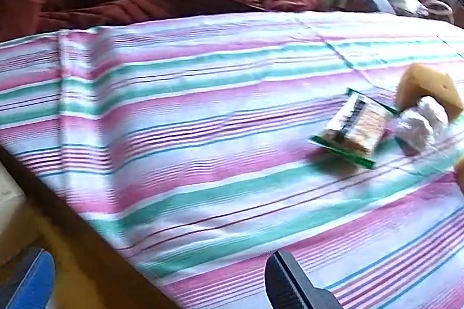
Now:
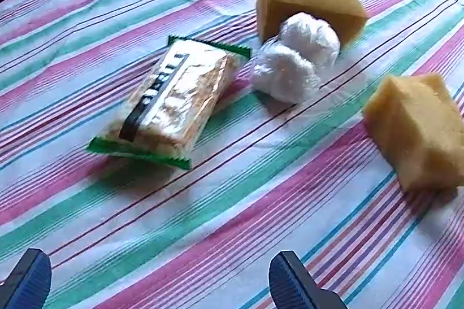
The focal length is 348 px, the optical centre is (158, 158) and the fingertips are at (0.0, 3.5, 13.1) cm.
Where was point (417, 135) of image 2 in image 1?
out of view
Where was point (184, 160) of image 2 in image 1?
[371, 162]
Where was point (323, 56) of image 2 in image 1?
[437, 127]
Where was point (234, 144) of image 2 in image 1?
[387, 164]
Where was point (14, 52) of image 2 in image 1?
[228, 61]
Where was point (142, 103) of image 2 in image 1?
[344, 124]
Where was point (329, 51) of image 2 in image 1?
[441, 125]
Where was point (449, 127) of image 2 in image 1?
out of view
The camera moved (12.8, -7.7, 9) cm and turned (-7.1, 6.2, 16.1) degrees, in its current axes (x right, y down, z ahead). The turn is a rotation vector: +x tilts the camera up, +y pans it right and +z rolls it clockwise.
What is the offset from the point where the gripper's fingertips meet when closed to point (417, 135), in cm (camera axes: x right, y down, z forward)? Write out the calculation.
In image 1: out of view, so can't triangulate
Depth by eye ≈ 15.0 cm
Right of the camera ≈ 14.0 cm
Down from the camera ≈ -1.2 cm
Offset = (right, down, depth) − fingertips = (14.0, -1.2, 15.0) − (0.0, 3.5, 13.1) = (14.0, -4.7, 1.9) cm
Would the fingertips close on that exact spot? no
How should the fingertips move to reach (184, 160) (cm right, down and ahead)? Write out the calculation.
In image 1: (371, 162)
Lens distortion: too large to triangulate
Depth by eye ≈ 17.8 cm
Right of the camera = (x − centre x) × depth / focal length = (184 − 158) × 17.8 / 348 = 1.3 cm
Down from the camera = (y − centre y) × depth / focal length = (160 − 158) × 17.8 / 348 = 0.1 cm
Offset = (right, down, depth) − fingertips = (1.3, 0.1, 17.8) − (0.0, 3.5, 13.1) = (1.3, -3.4, 4.7) cm
Would the fingertips close on that exact spot? no
